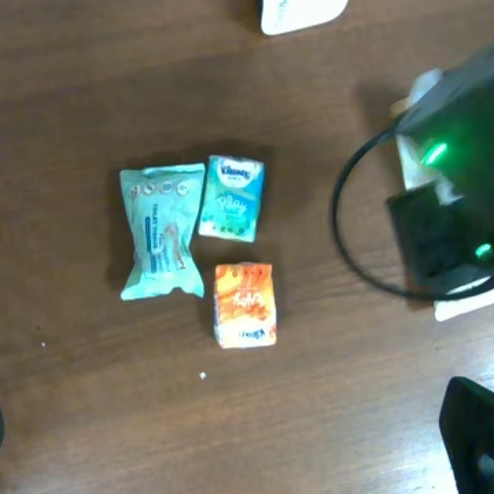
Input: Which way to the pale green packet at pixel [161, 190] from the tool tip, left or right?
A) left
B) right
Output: A
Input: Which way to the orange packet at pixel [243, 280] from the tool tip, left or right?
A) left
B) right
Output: B
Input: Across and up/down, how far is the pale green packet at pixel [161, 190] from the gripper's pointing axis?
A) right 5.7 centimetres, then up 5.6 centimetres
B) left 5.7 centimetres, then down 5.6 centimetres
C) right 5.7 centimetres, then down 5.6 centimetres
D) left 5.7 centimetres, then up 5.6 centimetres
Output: B
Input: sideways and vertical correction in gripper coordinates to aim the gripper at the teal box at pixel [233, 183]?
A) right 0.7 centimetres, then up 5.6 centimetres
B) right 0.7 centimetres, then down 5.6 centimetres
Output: B
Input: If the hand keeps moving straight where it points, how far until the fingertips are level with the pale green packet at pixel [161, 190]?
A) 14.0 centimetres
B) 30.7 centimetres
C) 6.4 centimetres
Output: B
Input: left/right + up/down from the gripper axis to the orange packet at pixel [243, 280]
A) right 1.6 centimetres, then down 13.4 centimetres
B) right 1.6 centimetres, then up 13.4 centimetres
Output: A
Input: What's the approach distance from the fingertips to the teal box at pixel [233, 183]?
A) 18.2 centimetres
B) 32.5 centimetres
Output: B
